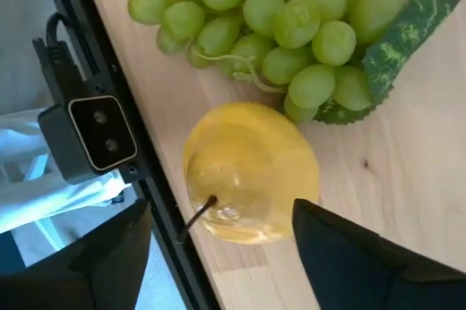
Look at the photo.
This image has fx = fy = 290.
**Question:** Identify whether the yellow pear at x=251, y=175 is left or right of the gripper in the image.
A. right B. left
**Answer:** A

